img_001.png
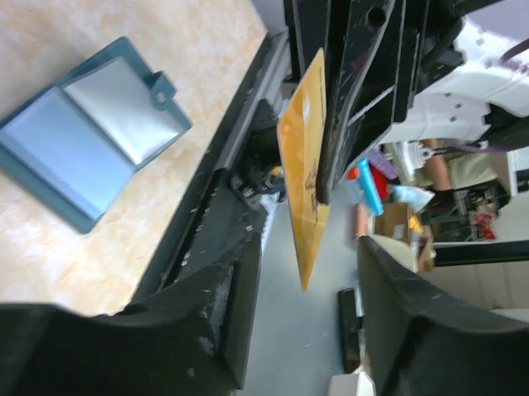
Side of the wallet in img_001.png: left.
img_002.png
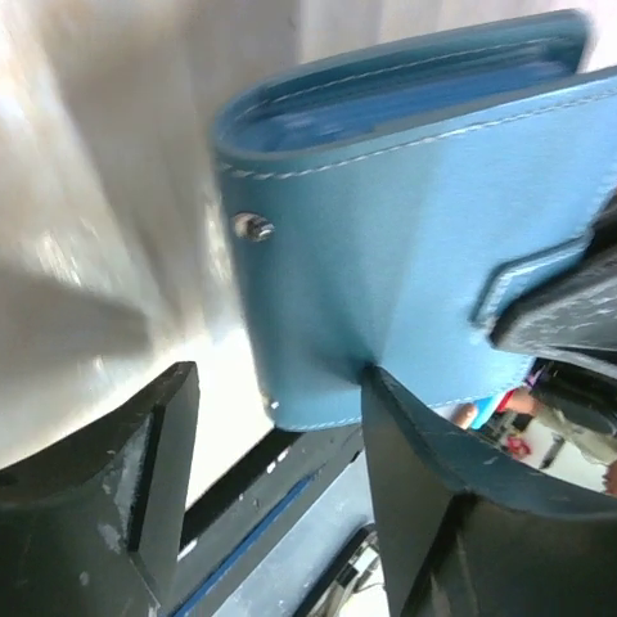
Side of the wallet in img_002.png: right.
